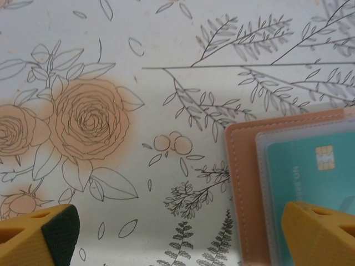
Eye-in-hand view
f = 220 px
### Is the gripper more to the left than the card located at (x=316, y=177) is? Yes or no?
Yes

